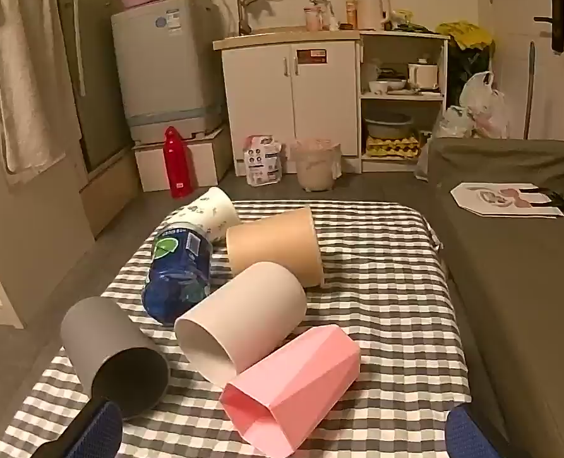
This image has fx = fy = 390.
Give a pixel on the pink faceted cup, and its distance along the optical axis in centimeters. <292, 391>, 22.7 centimetres
camera to pixel <119, 31> distance pls
Report lengths in centimeters. 176.9
Can the camera see the tan paper cup right now? Reply YES or NO. YES
Quick check: how far is pixel <540, 410> from pixel <285, 0> (centimeters)? 236.7
Can you see the grey cylindrical cup? Reply YES or NO. YES
